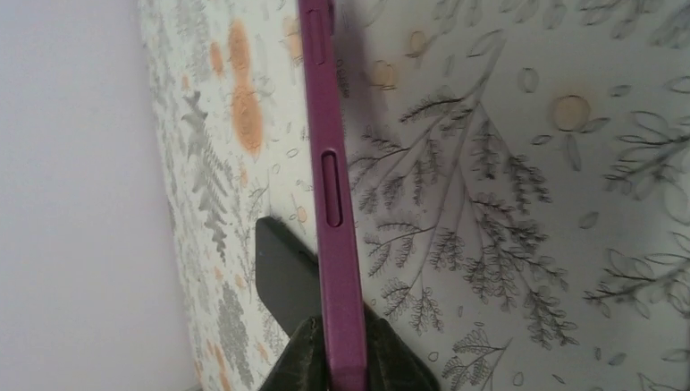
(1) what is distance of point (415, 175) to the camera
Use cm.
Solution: About 14.4 cm.
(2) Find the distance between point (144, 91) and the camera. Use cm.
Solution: About 44.6 cm.
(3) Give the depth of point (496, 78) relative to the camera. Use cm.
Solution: About 11.1 cm.
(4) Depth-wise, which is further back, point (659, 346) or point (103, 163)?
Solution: Point (103, 163).
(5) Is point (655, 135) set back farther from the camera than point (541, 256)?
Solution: Nope.
